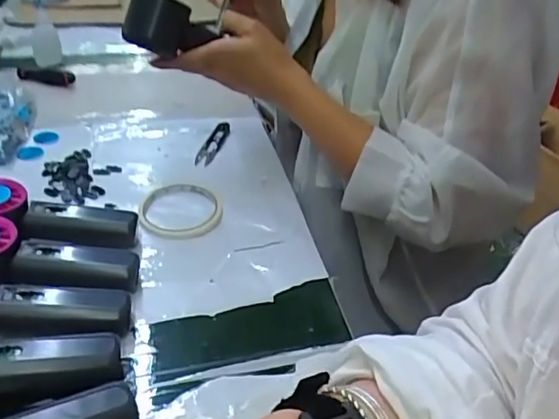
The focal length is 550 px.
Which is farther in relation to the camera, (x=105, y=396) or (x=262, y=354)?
(x=262, y=354)

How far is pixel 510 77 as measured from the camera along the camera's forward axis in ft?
1.550

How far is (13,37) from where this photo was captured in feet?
3.020

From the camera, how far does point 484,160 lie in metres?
0.504

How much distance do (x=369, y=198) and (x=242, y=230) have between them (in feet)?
0.439

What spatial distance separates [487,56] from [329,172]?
0.207 m

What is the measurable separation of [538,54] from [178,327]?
383 millimetres

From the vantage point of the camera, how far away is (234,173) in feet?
2.171

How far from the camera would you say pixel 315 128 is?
0.583 metres

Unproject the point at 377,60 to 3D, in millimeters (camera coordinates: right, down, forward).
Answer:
(96, -145, 541)

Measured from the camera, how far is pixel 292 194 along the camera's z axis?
623mm

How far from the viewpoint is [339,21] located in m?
0.596

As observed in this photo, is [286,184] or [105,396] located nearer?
[105,396]

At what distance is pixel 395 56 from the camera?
52.2 centimetres

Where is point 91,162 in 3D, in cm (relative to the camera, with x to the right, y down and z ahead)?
(-22.2, -5.6, 65.4)

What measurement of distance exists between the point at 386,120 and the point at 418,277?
0.634 feet

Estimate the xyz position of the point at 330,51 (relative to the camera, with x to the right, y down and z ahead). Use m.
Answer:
(0.055, -0.170, 0.599)

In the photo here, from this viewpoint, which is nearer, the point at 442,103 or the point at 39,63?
the point at 442,103

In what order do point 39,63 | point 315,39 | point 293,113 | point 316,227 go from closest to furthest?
point 293,113 < point 316,227 < point 315,39 < point 39,63

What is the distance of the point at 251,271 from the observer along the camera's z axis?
0.525 metres

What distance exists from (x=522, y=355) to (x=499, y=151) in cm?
25.8

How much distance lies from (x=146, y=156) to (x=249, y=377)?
1.155 feet

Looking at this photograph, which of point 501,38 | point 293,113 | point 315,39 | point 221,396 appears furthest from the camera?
point 315,39
